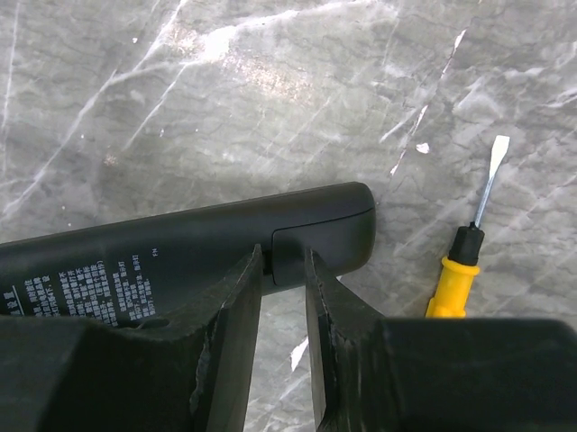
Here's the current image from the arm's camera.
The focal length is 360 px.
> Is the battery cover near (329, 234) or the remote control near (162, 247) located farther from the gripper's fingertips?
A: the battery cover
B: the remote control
B: the remote control
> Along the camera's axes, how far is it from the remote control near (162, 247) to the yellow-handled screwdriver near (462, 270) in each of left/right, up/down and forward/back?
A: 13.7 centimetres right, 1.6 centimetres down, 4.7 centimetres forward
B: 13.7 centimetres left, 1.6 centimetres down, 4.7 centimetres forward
A: 13.7 centimetres right, 1.6 centimetres down, 4.7 centimetres forward
